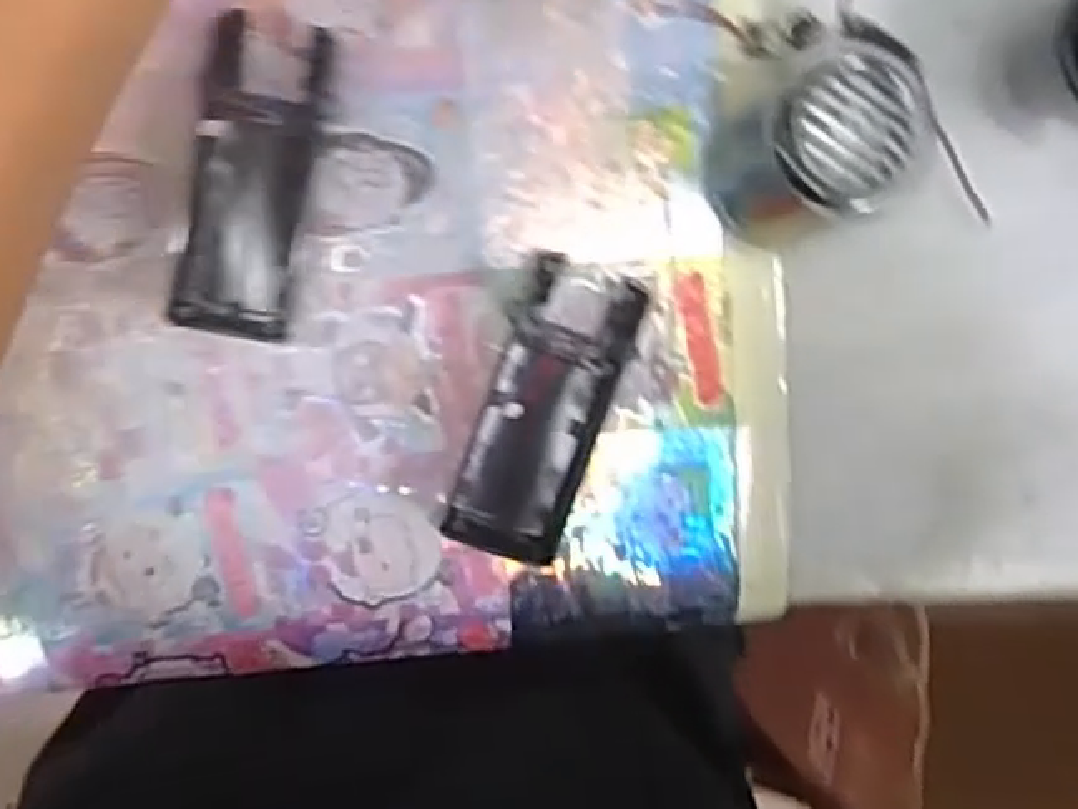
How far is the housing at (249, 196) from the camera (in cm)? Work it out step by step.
Opposite edges: (243, 10), (188, 329)
Real span: about 11.4 cm
Span in pixels = sqrt((243 - 188)^2 + (329 - 10)^2) = 324 px
Focal length: about 1060 px
Distance from the camera = focal length * real span / span in pixels = 1060 * 11.4 / 324 = 37.3 cm
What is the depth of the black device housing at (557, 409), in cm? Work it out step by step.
Opposite edges: (593, 268), (497, 557)
Real span: about 11.2 cm
Span in pixels = sqrt((593 - 497)^2 + (557 - 268)^2) = 305 px
Distance from the camera = focal length * real span / span in pixels = 1060 * 11.2 / 305 = 38.9 cm
